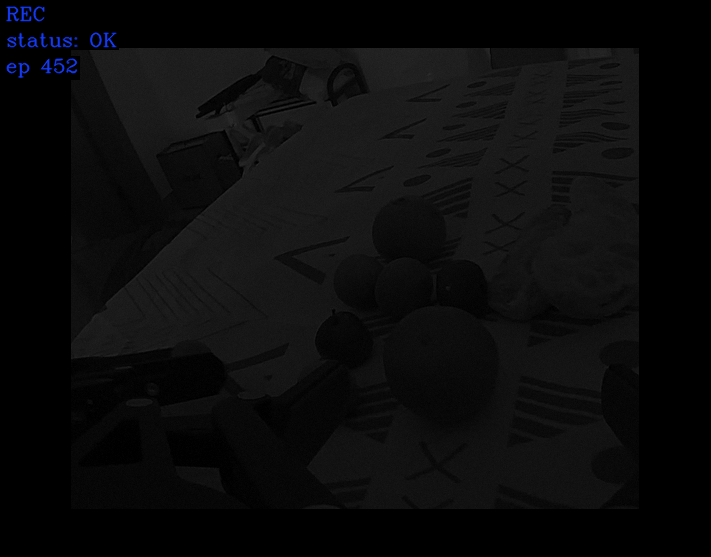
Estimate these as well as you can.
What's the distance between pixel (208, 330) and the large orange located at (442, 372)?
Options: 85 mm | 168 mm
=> 168 mm
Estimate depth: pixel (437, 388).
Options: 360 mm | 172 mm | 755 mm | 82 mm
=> 172 mm
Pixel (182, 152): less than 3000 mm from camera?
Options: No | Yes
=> Yes
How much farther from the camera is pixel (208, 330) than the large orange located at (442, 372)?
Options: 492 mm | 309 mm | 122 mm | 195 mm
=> 122 mm
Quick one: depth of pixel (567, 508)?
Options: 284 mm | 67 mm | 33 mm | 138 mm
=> 138 mm
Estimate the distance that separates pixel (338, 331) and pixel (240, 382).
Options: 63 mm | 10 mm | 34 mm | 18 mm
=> 63 mm
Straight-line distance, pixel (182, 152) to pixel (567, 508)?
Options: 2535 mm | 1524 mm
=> 2535 mm
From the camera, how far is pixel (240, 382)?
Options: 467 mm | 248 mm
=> 248 mm
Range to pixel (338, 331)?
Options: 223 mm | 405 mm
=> 223 mm
